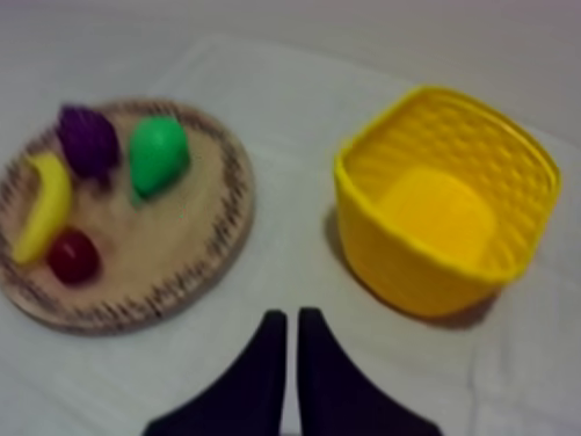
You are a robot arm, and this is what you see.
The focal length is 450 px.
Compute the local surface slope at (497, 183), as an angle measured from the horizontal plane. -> About 76°
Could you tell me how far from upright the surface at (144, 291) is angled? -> About 83°
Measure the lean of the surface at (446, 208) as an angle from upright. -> About 89°
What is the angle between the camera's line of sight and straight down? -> About 37°
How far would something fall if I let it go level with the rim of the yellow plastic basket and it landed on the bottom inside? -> About 107 mm
